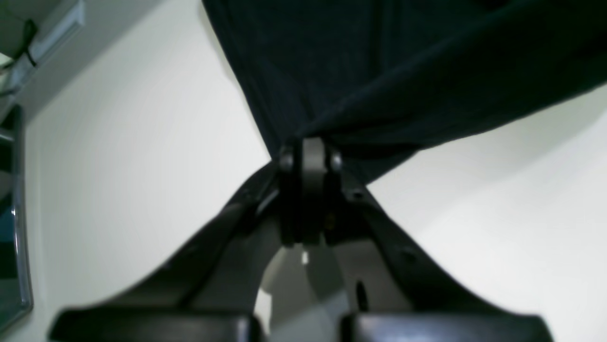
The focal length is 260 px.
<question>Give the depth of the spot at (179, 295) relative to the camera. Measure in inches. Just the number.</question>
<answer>2.0</answer>
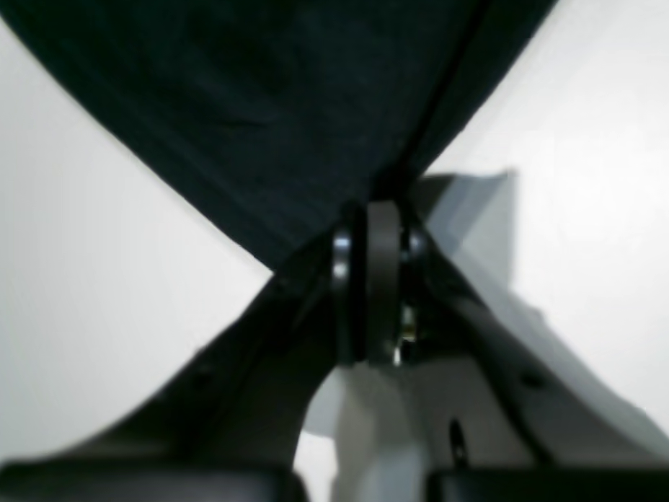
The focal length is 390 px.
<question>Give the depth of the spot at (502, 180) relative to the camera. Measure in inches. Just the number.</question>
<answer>4.8</answer>
